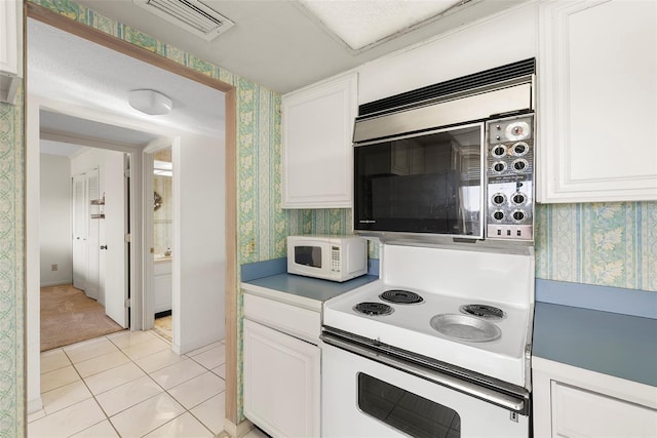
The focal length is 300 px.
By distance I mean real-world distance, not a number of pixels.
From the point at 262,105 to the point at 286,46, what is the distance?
1.78ft

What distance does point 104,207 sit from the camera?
3.81 m

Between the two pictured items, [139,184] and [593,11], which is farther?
[139,184]

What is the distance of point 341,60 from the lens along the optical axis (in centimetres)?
164

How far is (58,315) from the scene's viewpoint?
374 centimetres

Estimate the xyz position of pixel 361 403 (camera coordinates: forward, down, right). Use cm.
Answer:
(129, 81, 15)

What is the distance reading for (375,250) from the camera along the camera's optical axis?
1.97 m

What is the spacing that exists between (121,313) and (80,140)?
6.26ft

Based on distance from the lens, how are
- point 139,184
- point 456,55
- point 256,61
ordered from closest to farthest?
1. point 456,55
2. point 256,61
3. point 139,184

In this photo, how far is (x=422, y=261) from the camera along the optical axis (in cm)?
171

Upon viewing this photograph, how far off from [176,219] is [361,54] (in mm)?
2212

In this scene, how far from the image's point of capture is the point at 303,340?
4.92 feet

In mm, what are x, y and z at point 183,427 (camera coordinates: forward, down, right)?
(1842, 1300, -906)

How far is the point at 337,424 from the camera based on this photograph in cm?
136

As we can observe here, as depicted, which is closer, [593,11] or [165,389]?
[593,11]

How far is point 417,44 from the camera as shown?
1489 millimetres

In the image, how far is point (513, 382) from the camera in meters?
0.92

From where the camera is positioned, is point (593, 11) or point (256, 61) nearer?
point (593, 11)

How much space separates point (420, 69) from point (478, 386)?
1407 mm

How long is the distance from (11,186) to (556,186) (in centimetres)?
209

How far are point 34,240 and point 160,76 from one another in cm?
143

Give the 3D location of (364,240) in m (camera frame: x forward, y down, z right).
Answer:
(1.94, 0.14, 0.24)

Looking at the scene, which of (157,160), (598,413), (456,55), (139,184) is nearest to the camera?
(598,413)
